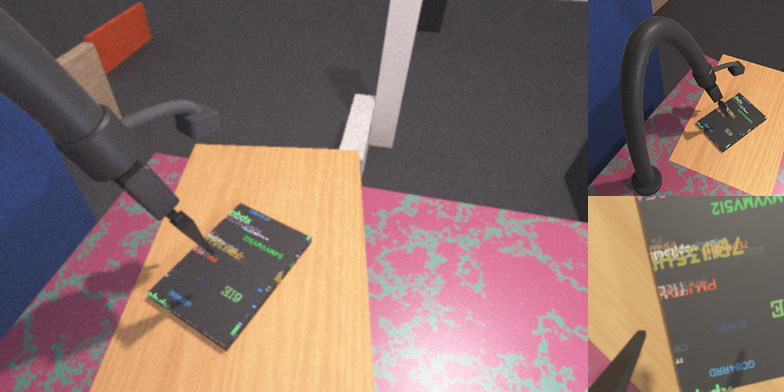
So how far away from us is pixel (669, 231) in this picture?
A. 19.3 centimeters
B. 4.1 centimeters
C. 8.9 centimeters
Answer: A
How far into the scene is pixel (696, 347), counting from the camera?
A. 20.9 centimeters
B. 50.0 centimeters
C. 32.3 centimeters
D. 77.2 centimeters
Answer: A
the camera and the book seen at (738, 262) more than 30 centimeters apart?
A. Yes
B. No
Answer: B
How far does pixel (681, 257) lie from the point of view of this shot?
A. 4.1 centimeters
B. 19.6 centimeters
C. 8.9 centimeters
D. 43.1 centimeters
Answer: B
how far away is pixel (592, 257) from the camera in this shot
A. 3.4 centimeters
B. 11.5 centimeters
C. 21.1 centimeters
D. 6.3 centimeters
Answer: C
